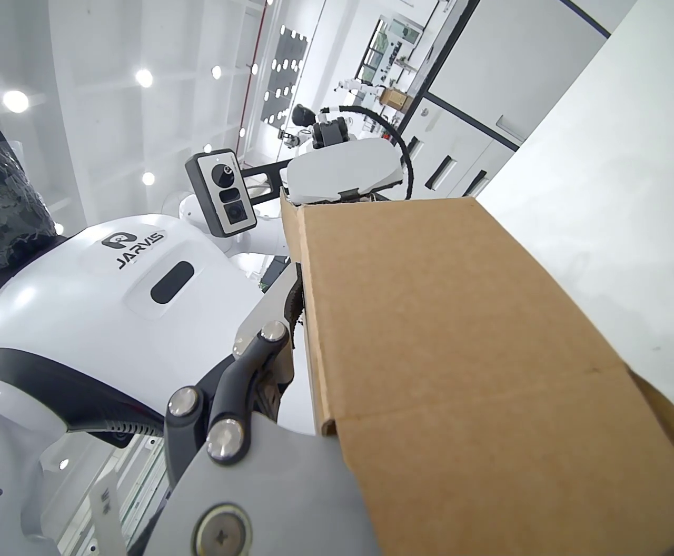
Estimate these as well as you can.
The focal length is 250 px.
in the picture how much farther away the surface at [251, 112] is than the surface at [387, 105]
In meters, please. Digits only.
4.92
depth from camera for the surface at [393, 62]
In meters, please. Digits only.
5.04
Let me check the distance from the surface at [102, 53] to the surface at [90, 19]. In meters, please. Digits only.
0.38
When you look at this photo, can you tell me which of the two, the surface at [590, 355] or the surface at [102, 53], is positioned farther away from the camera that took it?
surface at [102, 53]
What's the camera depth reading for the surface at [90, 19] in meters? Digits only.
2.58
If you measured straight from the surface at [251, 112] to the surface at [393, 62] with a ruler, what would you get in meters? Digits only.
3.38
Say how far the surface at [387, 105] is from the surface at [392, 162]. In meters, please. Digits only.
1.19
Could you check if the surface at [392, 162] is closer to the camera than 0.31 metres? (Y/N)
Y
